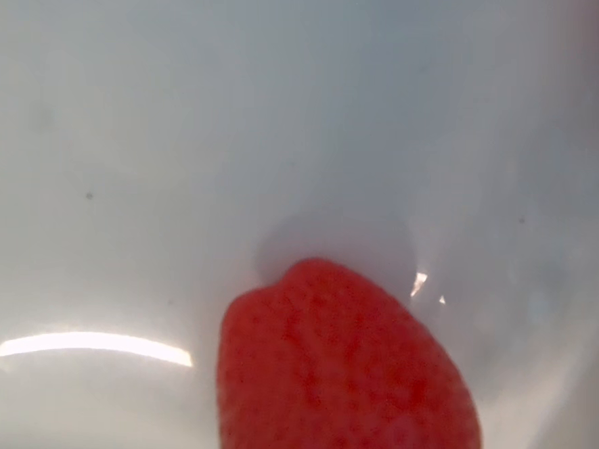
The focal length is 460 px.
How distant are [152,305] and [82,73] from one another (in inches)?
1.48

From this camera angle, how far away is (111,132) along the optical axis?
0.225 ft

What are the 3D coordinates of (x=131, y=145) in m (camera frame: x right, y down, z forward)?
(-0.025, -0.011, 0.069)

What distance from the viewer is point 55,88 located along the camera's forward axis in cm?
6.5

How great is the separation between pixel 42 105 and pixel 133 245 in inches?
0.94

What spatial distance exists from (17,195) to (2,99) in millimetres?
14

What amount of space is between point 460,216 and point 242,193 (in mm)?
37

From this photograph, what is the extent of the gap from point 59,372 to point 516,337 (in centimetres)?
8.7

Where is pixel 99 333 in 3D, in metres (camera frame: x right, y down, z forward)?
(-0.035, 0.018, 0.083)

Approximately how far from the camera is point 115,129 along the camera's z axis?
68 millimetres

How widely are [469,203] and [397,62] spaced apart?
0.086 ft

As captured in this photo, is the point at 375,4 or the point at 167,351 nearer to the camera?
the point at 375,4

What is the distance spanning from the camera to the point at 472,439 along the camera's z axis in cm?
6.8

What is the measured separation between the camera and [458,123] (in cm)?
7.0

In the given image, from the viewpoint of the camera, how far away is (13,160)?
0.228ft

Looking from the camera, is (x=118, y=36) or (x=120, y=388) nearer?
(x=118, y=36)

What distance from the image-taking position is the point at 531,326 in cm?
8.8

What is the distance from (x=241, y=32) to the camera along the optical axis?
63 mm

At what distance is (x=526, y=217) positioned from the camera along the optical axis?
0.255 ft

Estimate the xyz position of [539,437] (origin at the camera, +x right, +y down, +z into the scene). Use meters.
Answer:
(0.054, 0.045, 0.101)

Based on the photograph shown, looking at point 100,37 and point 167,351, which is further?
point 167,351
